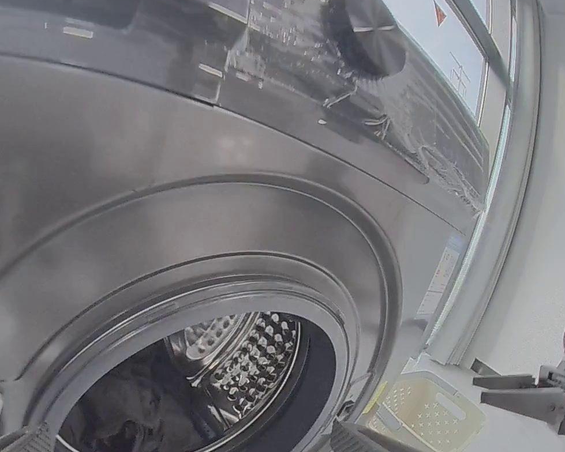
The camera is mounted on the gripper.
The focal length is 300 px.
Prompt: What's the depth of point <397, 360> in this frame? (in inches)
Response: 14.5 in.

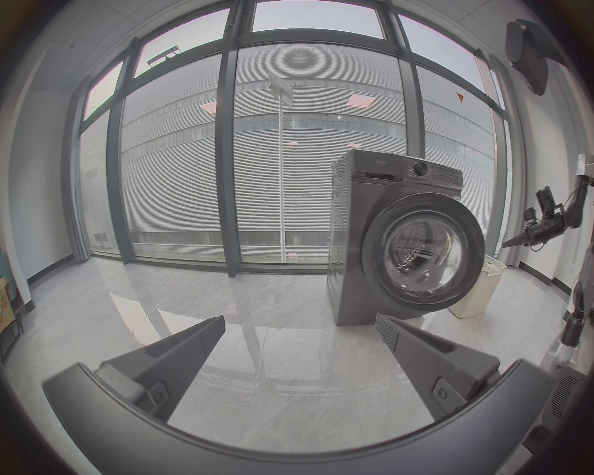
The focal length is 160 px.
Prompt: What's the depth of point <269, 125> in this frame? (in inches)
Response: 41.1 in.

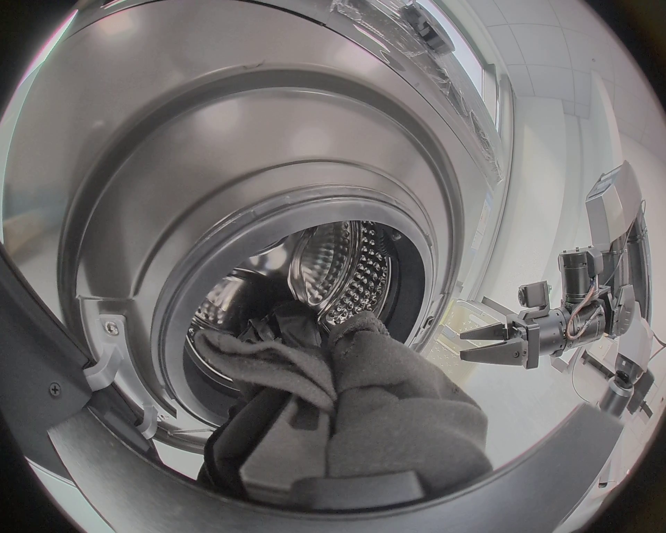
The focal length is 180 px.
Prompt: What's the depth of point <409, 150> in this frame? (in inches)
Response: 4.7 in.

